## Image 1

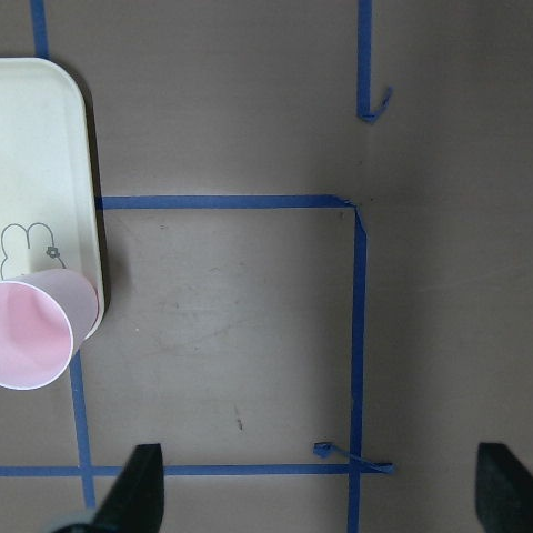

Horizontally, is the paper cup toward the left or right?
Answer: left
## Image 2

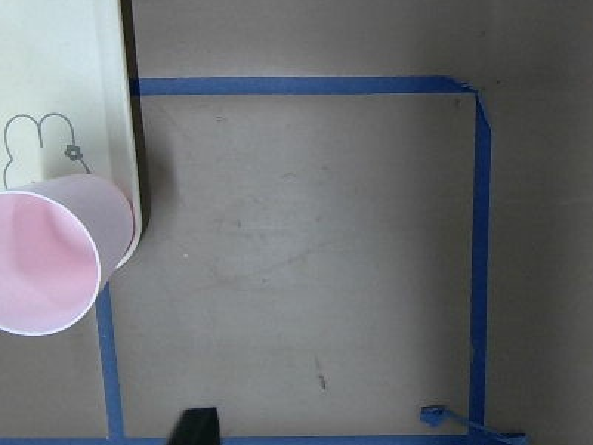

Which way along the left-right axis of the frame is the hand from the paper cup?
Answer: right
